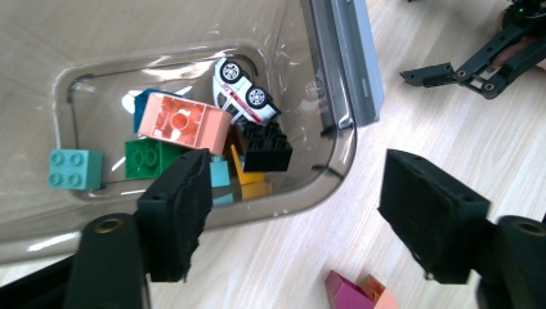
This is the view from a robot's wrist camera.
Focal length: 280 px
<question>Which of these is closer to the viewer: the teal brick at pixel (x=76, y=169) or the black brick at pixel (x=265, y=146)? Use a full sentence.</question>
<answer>Of the teal brick at pixel (x=76, y=169) and the black brick at pixel (x=265, y=146), the lower depth value goes to the black brick.</answer>
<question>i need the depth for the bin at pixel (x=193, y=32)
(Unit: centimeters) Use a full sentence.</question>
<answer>The camera sees the bin at pixel (x=193, y=32) at a depth of 26.1 centimeters.</answer>
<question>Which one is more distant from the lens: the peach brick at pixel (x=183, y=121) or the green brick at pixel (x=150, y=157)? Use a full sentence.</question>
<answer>Between the peach brick at pixel (x=183, y=121) and the green brick at pixel (x=150, y=157), the object deeper in the scene is the green brick.</answer>
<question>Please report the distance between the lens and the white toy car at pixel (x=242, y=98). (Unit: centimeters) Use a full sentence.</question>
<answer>The z-distance from the camera to the white toy car at pixel (x=242, y=98) is 21.4 centimeters.</answer>
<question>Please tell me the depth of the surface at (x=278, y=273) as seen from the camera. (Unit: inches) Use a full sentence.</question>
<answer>In camera coordinates, the surface at (x=278, y=273) has a depth of 9.7 inches.</answer>
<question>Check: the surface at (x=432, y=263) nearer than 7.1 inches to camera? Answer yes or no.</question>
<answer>Yes</answer>
